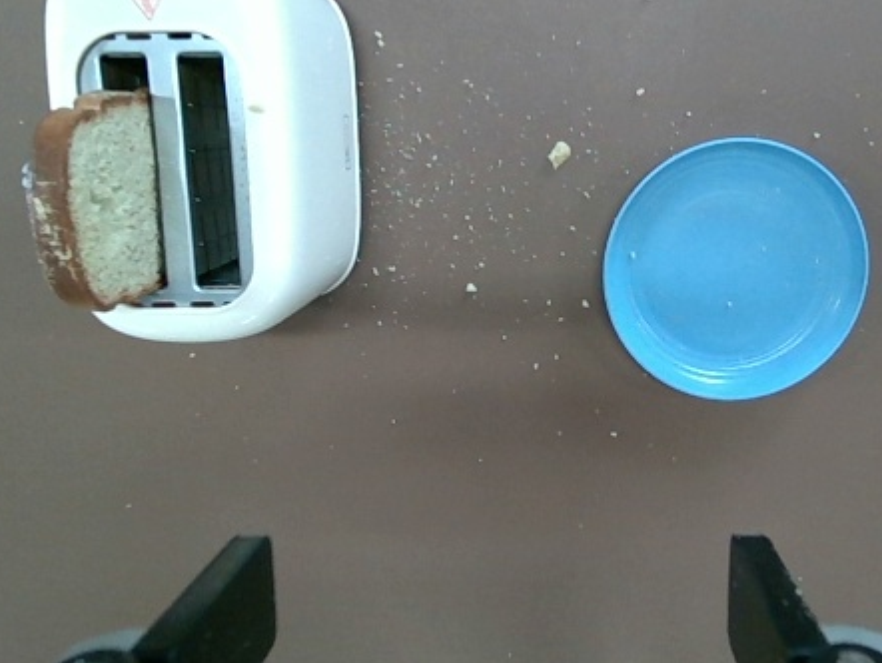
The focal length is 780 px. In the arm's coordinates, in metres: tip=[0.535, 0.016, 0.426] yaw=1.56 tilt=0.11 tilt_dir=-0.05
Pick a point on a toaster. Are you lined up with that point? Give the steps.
Toaster: pixel (238, 46)
Where the gripper would land: (542, 228)
Offset right in the image ≈ -0.155 m
Offset up in the image ≈ 0.126 m
Image right, in the arm's axes = (cos(yaw), sin(yaw)) = (cos(1.56), sin(1.56)) = (0.011, 1.000)
Image up, in the arm's axes = (-sin(yaw), cos(yaw)) = (-1.000, 0.011)
Move = offset right × image right + offset up × image up = -0.155 × (0.011, 1.000) + 0.126 × (-1.000, 0.011) = (-0.128, -0.154) m
Goal = tip + move = (0.535, 0.016) + (-0.128, -0.154) = (0.407, -0.138) m
Distance to move = √((-0.128)² + (-0.154)²) = 0.200 m
Lined up (within 0.02 m)? 0.200 ≥ 0.02, so no
